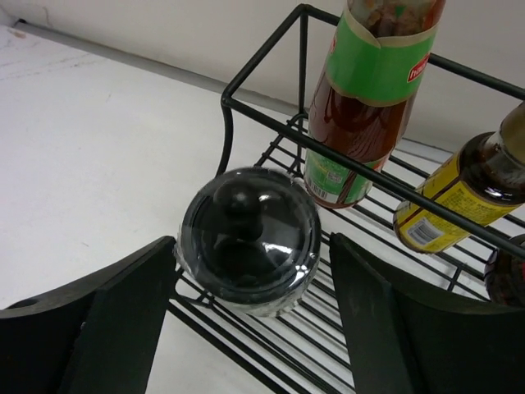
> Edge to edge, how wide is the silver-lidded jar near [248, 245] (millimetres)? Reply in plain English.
It measures about 63 millimeters.
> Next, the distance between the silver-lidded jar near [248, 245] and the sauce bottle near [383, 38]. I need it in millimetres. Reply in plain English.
About 92 millimeters.
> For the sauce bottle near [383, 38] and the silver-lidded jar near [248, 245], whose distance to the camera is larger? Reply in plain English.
That's the silver-lidded jar.
